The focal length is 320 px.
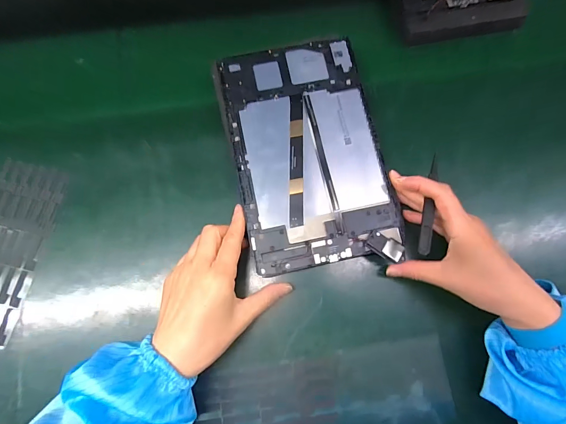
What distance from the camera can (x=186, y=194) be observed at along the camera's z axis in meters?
0.36

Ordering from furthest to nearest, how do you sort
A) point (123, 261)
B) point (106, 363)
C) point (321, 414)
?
1. point (123, 261)
2. point (321, 414)
3. point (106, 363)

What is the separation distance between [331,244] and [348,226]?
2.5 cm

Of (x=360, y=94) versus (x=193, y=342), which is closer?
(x=193, y=342)

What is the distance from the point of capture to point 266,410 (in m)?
0.31

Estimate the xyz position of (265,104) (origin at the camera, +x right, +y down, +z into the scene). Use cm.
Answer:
(-1.8, -11.6, 35.3)

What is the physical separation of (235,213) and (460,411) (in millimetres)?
289

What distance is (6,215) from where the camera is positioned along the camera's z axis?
0.35 meters

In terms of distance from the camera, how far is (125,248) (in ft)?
1.15

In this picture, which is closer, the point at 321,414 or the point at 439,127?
the point at 321,414

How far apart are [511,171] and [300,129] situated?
0.811 feet

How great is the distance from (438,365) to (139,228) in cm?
33.6

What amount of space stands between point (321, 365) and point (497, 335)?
166mm

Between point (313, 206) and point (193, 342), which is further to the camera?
point (313, 206)

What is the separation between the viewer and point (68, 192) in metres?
0.36

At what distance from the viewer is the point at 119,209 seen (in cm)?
35.6

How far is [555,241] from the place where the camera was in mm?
334

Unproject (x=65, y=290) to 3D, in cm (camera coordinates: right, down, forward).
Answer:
(-21.7, 7.9, 33.8)

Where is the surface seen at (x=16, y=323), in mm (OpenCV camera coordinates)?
(-260, 109, 332)

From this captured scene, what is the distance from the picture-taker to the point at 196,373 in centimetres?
27.3

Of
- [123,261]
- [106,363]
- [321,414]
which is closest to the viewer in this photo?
[106,363]

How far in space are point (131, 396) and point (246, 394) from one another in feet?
0.37

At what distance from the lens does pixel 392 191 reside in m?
0.33
